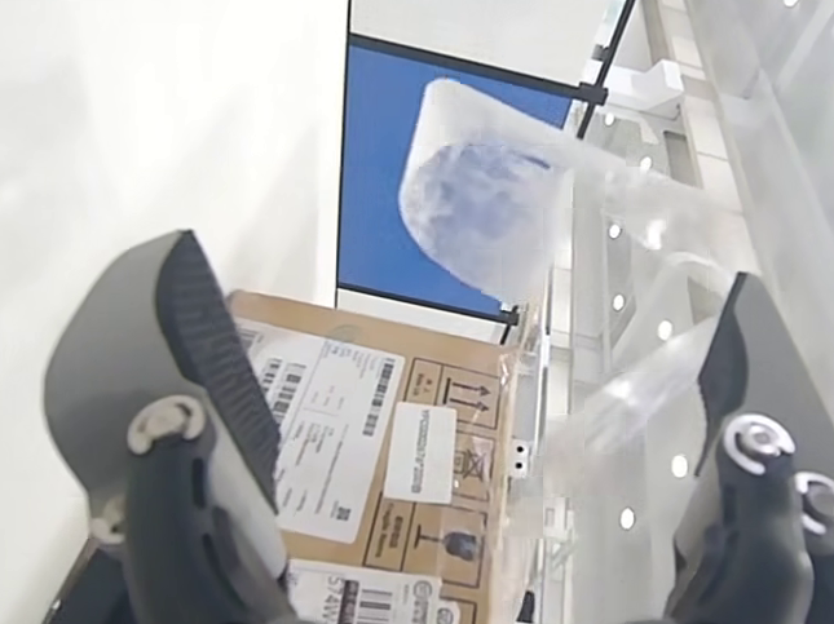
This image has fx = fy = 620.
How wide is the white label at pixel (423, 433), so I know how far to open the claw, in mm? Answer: I'd say 29 mm.
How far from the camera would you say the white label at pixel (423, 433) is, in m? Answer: Its depth is about 0.289 m.
